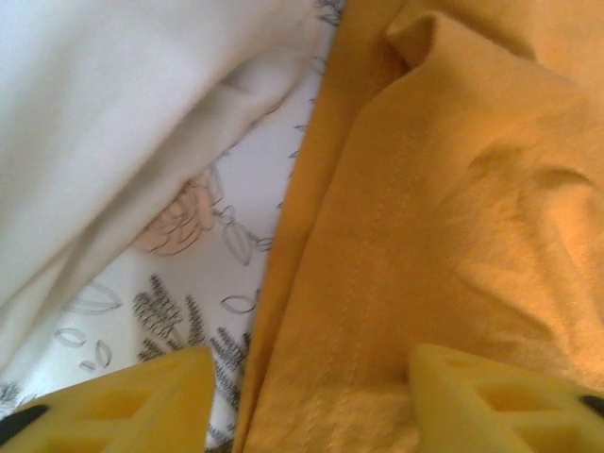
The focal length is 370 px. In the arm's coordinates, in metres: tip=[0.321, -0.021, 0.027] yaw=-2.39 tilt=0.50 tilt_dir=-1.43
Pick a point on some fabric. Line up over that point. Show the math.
Fabric: at (447, 228)
Where the gripper would land: (310, 359)
Error right in the image: about 0.040 m
Error up in the image: about 0.032 m
Image right, in the arm's axes = (cos(yaw), sin(yaw)) = (cos(-2.39), sin(-2.39)) = (-0.731, -0.683)
Image up, in the arm's axes = (-sin(yaw), cos(yaw)) = (0.683, -0.731)
Move = error right * image right + error up * image up = 0.040 * (-0.731, -0.683) + 0.032 * (0.683, -0.731) = (-0.007, -0.051) m
New position = tip + move = (0.321, -0.021) + (-0.007, -0.051) = (0.314, -0.072) m
Distance to move = sqrt((-0.007)^2 + (-0.051)^2) = 0.051 m
Lined up to begin with (within 0.02 m)? 0.051 >= 0.02, so no
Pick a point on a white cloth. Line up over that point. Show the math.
White cloth: at (125, 94)
Where the gripper would land: (310, 359)
Error right in the image: about -0.037 m
Error up in the image: about 0.057 m
Image right, in the arm's axes = (cos(yaw), sin(yaw)) = (cos(-2.39), sin(-2.39)) = (-0.731, -0.683)
Image up, in the arm's axes = (-sin(yaw), cos(yaw)) = (0.683, -0.731)
Move = error right * image right + error up * image up = -0.037 * (-0.731, -0.683) + 0.057 * (0.683, -0.731) = (0.066, -0.016) m
New position = tip + move = (0.321, -0.021) + (0.066, -0.016) = (0.387, -0.037) m
Distance to move = sqrt(0.066^2 + (-0.016)^2) = 0.068 m
Lined up to begin with (within 0.02 m)? 0.068 >= 0.02, so no
